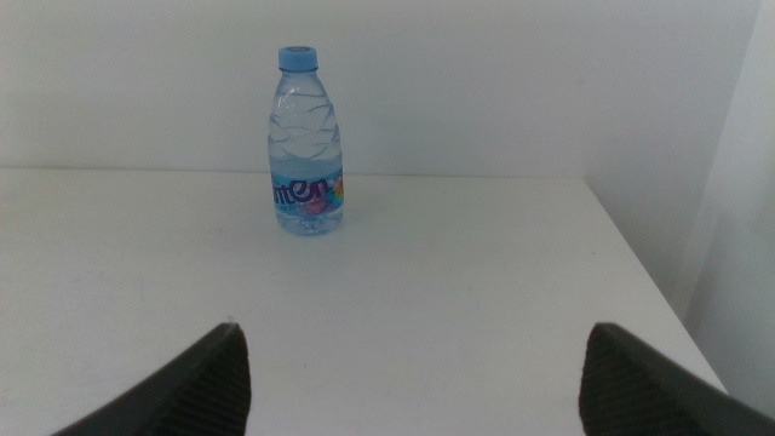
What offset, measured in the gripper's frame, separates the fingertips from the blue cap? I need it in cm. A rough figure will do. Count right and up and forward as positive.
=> (-8, 4, 38)
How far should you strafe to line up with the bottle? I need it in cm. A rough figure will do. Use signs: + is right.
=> -8
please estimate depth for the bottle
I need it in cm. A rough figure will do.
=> 48
